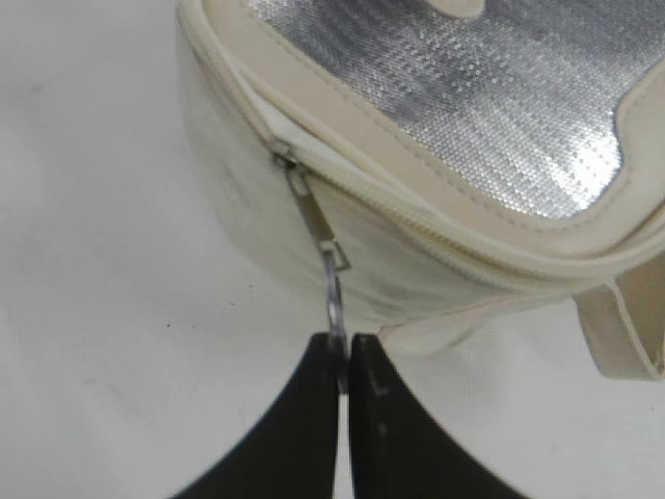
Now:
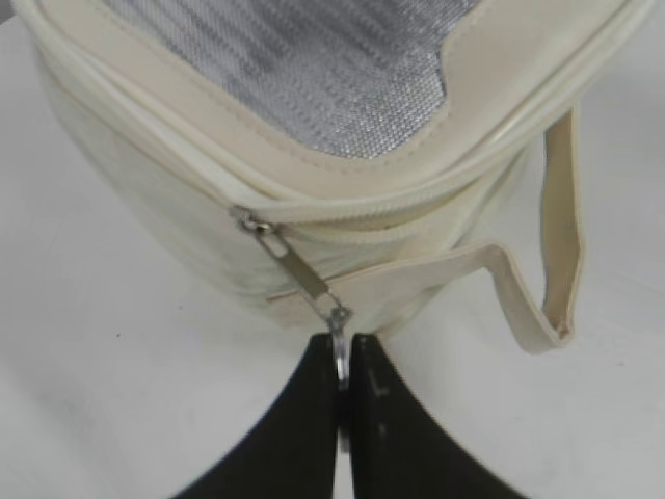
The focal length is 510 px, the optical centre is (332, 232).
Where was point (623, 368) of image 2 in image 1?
out of view
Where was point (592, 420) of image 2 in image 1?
[653, 473]
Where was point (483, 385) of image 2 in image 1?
[555, 430]
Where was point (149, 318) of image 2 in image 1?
[223, 322]
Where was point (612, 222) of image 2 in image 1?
out of view
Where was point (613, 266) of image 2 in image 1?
out of view
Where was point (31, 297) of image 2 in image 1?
[99, 285]
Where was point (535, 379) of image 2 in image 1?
[603, 430]
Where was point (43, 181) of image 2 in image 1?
[109, 160]
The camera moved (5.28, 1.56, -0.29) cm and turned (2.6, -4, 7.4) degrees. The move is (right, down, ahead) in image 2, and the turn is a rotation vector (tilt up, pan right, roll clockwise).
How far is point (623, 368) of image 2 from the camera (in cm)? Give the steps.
In image 1: out of view, so can't triangulate
Depth by eye: about 19.2 cm
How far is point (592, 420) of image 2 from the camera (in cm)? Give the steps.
In image 1: (653, 473)
Lens distortion: small
Corrected for the turn = (653, 473) rotated by (-2.6, 4, -7.4) degrees = (746, 466)
Disparity in x = 746 - 592 = 154 px
Pixels from centre = 746 - 332 = 414 px
Depth = (focal length * move right - pixels from centre * move ahead) / disparity = (510 * 5.28 - 414 * (-0.29)) / 154 = (2692.8 - (-120.06)) / 154 = 2812.86 / 154 = 18.3 cm
